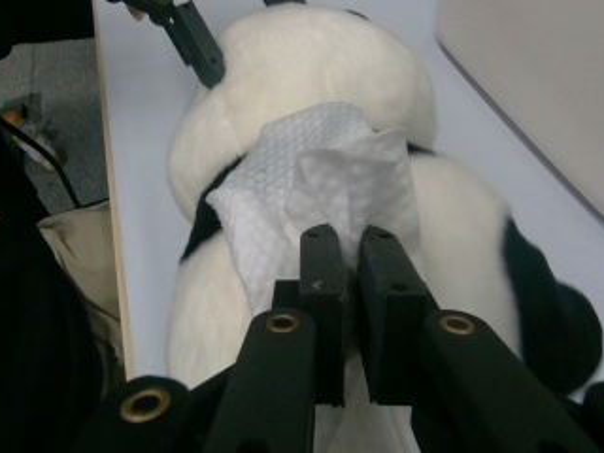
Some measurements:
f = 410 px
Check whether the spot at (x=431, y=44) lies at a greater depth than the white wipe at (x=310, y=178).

yep

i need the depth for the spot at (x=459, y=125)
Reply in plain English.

It's about 12.2 inches away.

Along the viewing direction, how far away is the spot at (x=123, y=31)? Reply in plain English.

That's 16.0 inches.

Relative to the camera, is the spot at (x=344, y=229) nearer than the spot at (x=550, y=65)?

yep

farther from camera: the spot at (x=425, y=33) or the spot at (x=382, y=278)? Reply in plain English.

The spot at (x=425, y=33) lies farther out.

